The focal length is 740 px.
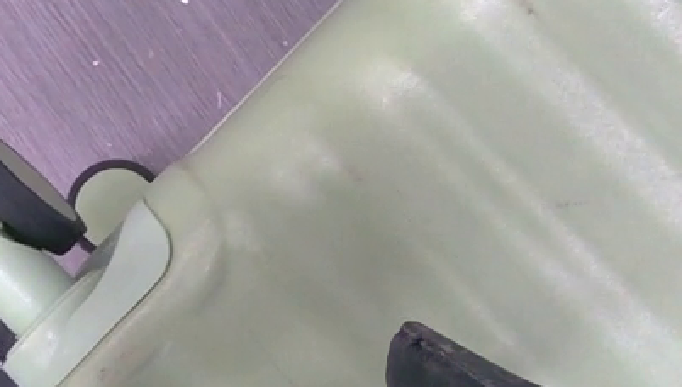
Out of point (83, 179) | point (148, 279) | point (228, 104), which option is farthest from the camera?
point (228, 104)

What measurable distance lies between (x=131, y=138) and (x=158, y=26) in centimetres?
6.8

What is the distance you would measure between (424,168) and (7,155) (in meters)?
0.130

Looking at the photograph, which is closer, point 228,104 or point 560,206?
point 560,206

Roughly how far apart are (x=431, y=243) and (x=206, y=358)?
67 mm

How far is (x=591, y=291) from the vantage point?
0.673ft

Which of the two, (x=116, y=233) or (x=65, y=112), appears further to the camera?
(x=65, y=112)

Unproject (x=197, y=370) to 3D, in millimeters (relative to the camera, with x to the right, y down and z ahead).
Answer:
(-39, 48, 193)

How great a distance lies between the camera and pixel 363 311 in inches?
7.83

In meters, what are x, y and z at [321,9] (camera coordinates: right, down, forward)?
(-0.014, -0.107, 0.444)

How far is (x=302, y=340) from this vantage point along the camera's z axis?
0.197 metres

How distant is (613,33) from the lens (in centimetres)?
20.8

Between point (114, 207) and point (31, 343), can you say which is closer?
point (31, 343)

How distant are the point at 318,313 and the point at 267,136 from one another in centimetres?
5.0

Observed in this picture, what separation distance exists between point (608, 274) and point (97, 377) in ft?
0.450

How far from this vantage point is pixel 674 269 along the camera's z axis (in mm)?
208

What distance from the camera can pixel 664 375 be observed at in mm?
207

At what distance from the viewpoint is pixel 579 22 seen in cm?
20.8

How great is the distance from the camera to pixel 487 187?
204mm

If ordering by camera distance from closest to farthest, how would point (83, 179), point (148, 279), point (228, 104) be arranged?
point (148, 279) < point (83, 179) < point (228, 104)

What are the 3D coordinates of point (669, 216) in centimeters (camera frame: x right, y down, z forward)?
(8.2, 0.6, 20.8)

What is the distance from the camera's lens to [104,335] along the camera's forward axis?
0.192 metres

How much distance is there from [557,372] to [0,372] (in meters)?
0.339
